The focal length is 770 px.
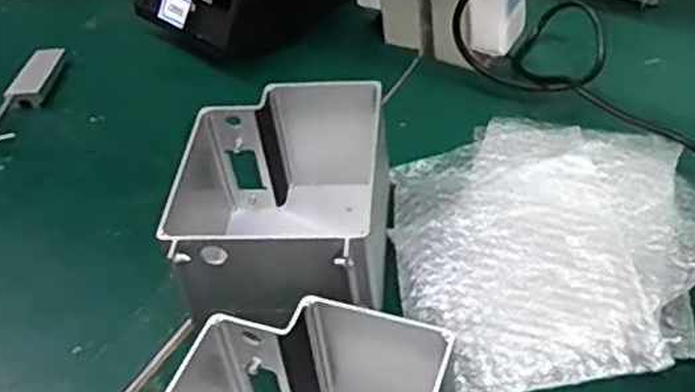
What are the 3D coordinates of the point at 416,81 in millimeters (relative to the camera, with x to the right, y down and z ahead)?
(65, -108, 711)

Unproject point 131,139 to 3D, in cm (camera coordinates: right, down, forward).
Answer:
(-19.3, -5.2, 69.3)

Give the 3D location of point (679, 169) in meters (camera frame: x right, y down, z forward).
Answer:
(0.254, -0.020, 0.579)

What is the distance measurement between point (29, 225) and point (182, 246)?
0.240m

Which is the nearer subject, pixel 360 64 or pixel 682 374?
pixel 682 374

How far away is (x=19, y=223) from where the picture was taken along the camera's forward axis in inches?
25.42

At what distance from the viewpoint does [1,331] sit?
564mm

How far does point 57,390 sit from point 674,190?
45.2 cm

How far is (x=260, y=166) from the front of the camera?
583 millimetres

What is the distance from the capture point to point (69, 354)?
54.3cm

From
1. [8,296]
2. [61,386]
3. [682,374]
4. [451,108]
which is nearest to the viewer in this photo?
[682,374]

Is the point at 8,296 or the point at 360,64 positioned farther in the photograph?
the point at 360,64

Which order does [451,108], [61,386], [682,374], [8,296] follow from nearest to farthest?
[682,374] < [61,386] < [8,296] < [451,108]

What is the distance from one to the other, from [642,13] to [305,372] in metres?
0.520

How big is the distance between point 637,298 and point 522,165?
0.143m

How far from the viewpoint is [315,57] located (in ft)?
2.468

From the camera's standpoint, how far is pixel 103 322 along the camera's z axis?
1.829 feet

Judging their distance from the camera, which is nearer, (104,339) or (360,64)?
(104,339)

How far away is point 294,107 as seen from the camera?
571mm

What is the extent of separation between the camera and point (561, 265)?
1.691ft

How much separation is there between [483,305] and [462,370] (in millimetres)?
48

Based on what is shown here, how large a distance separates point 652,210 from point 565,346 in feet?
0.447

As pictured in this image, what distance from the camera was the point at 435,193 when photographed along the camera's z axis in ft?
1.910
